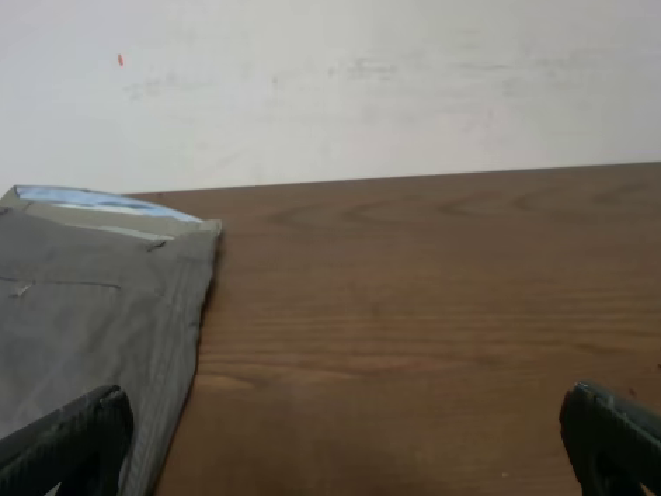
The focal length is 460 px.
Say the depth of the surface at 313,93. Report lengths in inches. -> Estimated at 21.9 in.
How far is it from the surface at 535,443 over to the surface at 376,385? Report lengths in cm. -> They're about 10.5 cm apart.
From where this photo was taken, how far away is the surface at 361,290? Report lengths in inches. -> Estimated at 16.2 in.
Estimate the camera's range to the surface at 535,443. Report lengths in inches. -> Close to 10.6 in.
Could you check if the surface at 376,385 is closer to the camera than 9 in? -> no
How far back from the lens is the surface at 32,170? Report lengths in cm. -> Maybe 59.2 cm.
